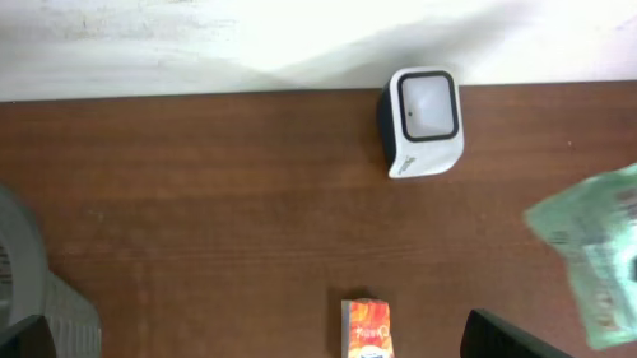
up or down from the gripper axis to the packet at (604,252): down
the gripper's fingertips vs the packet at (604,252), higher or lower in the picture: lower
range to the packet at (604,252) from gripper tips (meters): 0.28
